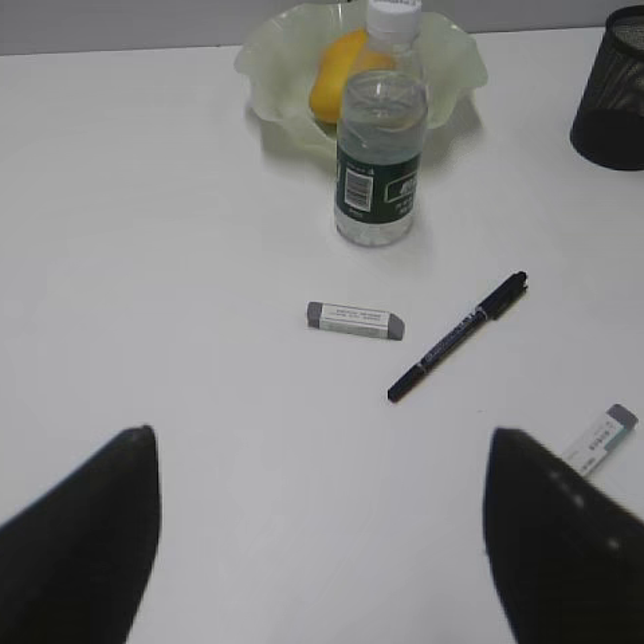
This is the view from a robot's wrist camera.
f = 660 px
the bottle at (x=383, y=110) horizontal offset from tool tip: right: 43 millimeters
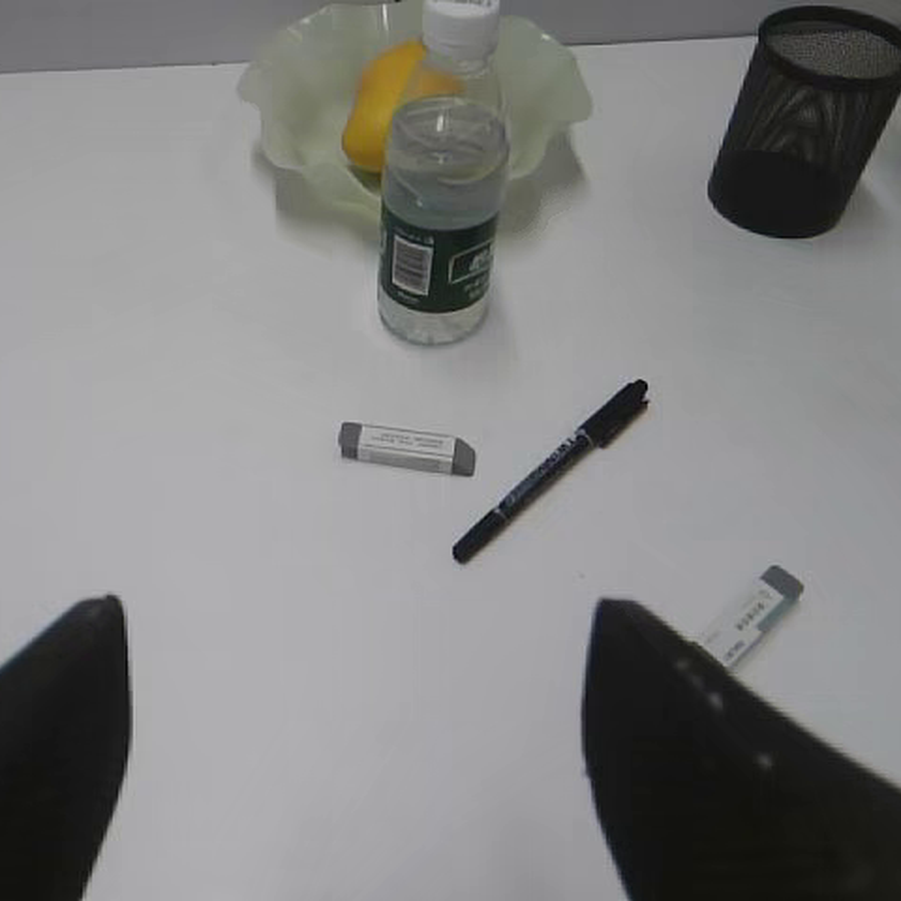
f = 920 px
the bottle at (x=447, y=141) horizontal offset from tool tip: right: 46 millimeters
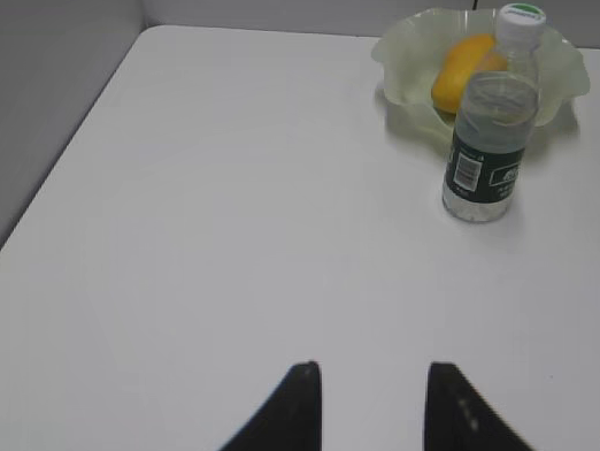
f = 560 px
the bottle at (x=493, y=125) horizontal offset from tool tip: right: 93 millimeters
